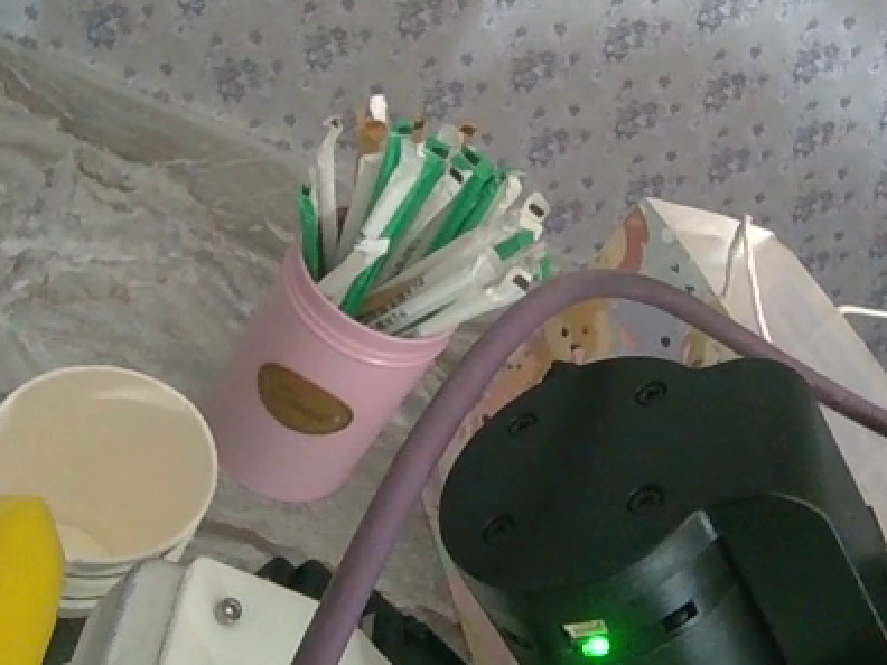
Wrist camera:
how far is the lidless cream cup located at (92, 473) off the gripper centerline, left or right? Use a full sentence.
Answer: The TCP must translate sideways to align with the lidless cream cup located at (92, 473), by 18.2 cm to the left.
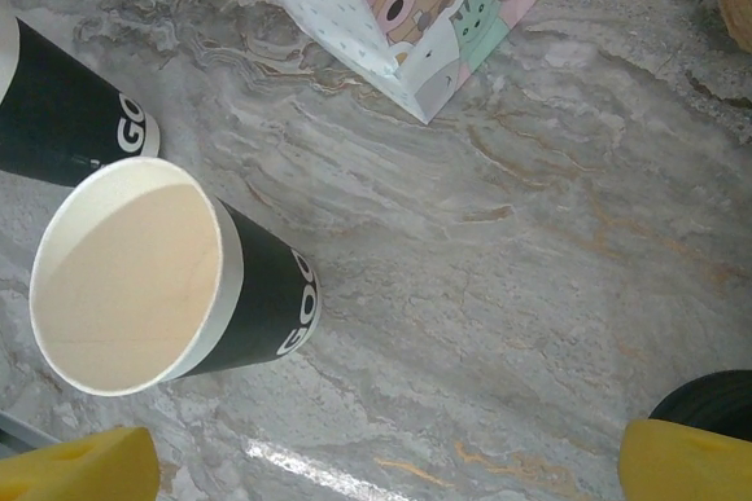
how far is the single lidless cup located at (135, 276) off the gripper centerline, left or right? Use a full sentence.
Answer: The TCP must translate sideways to align with the single lidless cup located at (135, 276), by 10.7 cm to the left.
